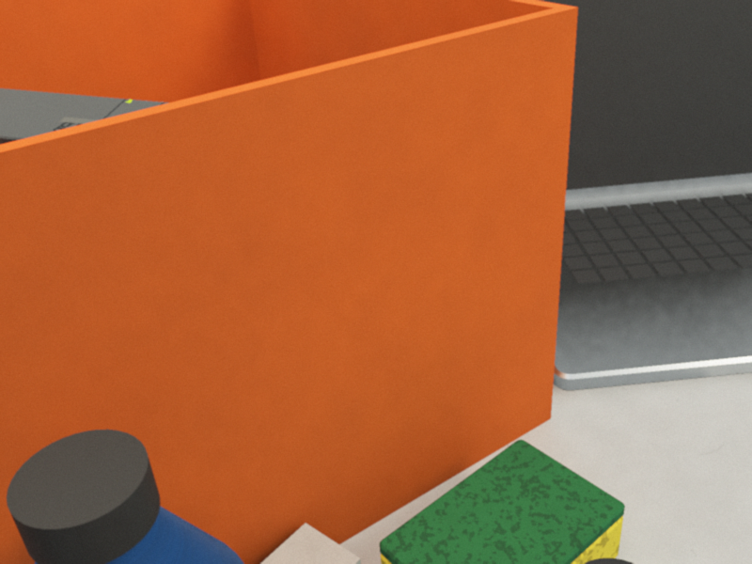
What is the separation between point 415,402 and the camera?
352 millimetres

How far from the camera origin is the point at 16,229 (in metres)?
0.219

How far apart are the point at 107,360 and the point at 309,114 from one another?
0.348ft

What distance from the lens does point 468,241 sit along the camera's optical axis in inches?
13.02

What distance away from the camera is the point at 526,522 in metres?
0.324

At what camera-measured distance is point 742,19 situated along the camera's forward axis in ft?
1.951

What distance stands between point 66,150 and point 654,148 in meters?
0.519

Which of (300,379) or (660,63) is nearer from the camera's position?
(300,379)

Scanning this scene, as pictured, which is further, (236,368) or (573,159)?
(573,159)

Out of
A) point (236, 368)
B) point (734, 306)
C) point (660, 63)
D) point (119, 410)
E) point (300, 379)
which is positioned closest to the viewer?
point (119, 410)

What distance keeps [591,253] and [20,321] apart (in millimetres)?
419

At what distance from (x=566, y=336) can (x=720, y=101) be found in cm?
27.9

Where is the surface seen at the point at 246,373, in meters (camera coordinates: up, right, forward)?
(-0.034, -0.049, 0.288)

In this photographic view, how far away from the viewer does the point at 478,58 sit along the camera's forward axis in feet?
0.964

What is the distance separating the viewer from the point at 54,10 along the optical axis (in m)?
0.469

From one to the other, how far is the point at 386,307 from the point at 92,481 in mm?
168

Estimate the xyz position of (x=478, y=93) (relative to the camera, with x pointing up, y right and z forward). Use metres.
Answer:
(0.074, 0.040, 0.301)

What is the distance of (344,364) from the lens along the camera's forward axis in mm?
316

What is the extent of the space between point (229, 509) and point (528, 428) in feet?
0.583

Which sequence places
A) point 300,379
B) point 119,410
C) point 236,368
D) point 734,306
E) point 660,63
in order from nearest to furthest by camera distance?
point 119,410
point 236,368
point 300,379
point 734,306
point 660,63

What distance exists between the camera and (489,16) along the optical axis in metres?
0.348

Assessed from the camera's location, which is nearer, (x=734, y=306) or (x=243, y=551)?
(x=243, y=551)

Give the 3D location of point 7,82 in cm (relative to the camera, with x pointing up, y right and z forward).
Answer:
(12.2, -22.6, 47.0)
